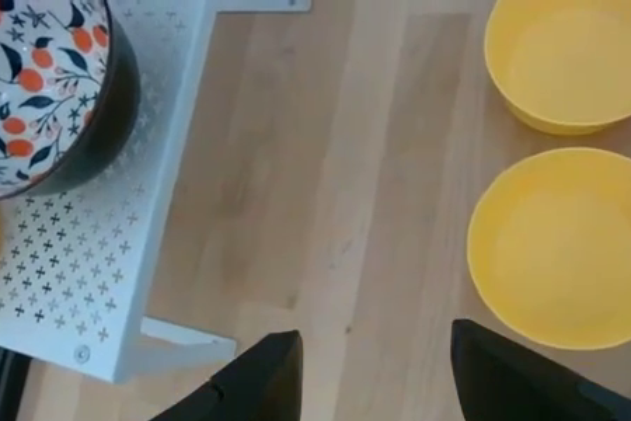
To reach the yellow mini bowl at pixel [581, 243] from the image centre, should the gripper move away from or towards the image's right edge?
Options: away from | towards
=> towards
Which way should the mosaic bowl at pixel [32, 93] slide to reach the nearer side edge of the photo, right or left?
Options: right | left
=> left
